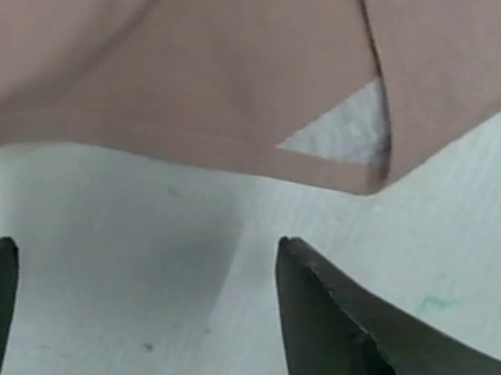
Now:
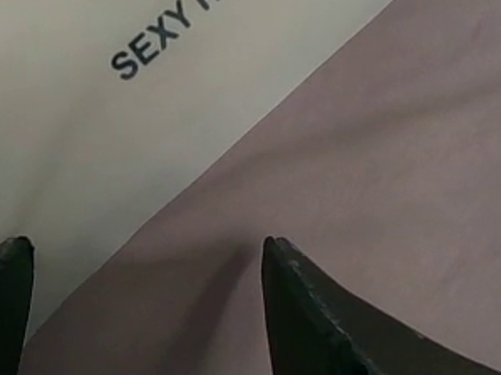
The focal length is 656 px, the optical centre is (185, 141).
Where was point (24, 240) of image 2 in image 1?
on the gripper
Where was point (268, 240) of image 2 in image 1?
on the gripper
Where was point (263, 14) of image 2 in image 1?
out of view
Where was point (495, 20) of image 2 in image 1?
out of view
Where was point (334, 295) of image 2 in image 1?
on the gripper
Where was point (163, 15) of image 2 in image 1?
out of view
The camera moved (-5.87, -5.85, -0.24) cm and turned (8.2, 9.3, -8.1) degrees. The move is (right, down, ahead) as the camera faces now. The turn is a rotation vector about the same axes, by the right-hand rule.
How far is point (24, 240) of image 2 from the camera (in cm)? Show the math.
Match in image 1: it moves with the camera, so can't triangulate
Depth by eye ~ 14.2 cm
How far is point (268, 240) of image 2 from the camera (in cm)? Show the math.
Match in image 1: it moves with the camera, so can't triangulate
Depth by eye ~ 14.7 cm
